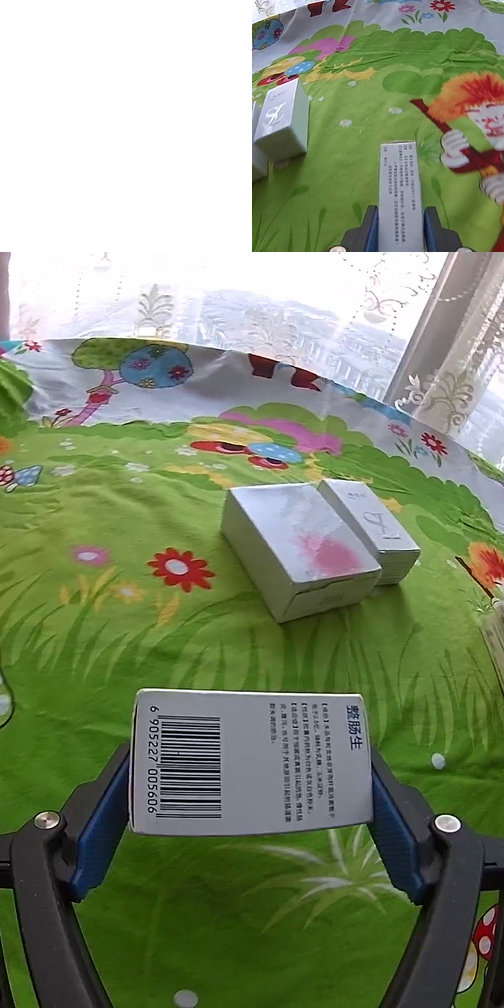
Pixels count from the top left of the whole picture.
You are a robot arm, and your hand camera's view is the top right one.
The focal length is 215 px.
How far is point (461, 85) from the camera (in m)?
0.222
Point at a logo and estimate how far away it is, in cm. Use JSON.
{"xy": [274, 113], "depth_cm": 17.2}
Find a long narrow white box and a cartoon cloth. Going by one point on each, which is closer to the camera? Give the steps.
Long narrow white box: pixel (400, 193), depth: about 11.4 cm
Cartoon cloth: pixel (343, 190), depth: about 16.1 cm
Depths: 11.4 < 16.1
Closer to the camera: long narrow white box
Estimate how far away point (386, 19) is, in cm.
31.6
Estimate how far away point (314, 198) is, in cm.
15.8
